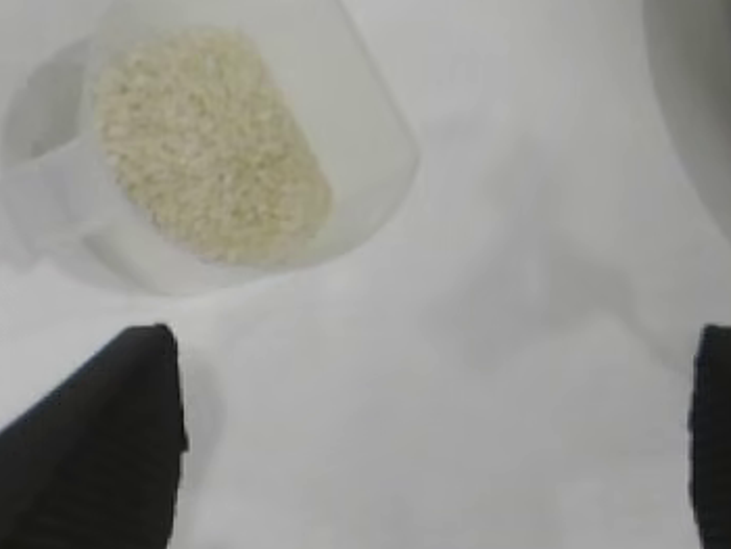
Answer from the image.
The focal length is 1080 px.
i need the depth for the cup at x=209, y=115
25.5 centimetres
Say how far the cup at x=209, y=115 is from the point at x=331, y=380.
8.3 centimetres
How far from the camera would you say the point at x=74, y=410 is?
10.2 centimetres
